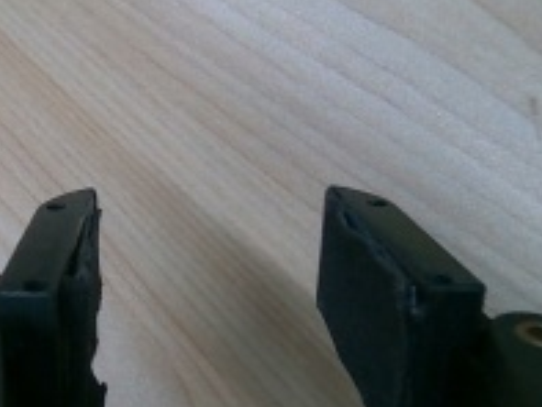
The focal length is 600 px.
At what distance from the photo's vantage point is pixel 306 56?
5.66 inches

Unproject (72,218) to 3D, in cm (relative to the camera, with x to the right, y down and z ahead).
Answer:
(-3.0, 0.2, 8.7)

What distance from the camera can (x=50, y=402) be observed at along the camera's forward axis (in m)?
0.070

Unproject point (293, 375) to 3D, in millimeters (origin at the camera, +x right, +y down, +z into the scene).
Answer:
(4, 37, 131)

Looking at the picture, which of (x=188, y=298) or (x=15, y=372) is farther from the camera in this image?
(x=188, y=298)

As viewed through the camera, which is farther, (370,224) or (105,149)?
(105,149)

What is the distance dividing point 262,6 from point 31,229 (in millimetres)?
88

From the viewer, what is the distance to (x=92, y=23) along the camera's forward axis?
14.4 centimetres

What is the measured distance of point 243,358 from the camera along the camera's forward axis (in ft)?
0.429

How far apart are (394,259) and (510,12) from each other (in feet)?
0.304

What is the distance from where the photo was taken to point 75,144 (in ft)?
0.454

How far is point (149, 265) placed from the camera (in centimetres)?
13.4

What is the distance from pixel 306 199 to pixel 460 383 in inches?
2.59

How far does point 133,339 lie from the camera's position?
0.131 m

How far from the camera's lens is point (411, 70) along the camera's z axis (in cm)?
14.4

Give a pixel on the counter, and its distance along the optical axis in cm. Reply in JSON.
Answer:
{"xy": [268, 28], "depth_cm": 14.5}

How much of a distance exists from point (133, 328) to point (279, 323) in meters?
0.032
